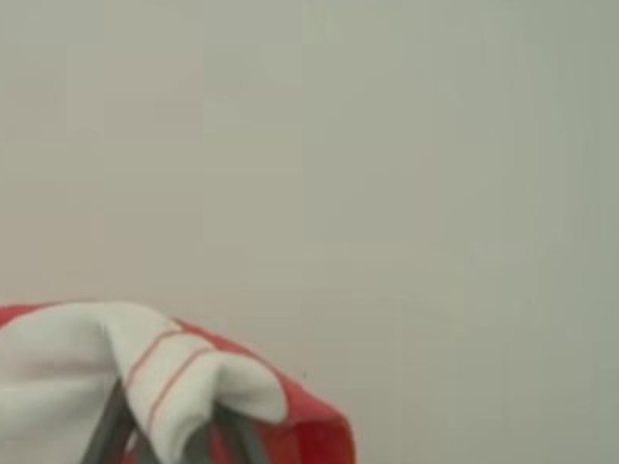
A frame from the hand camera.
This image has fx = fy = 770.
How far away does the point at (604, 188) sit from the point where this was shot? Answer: 8.9 inches.
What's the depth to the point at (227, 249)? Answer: 9.0 inches.
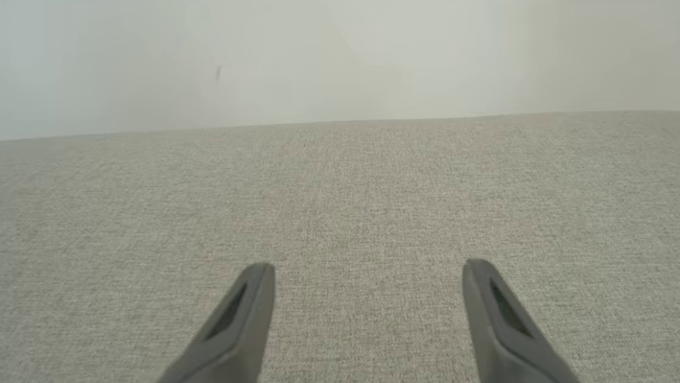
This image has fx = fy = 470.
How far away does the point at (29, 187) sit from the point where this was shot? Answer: 11.8 inches.
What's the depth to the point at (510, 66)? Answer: 19.5 inches.
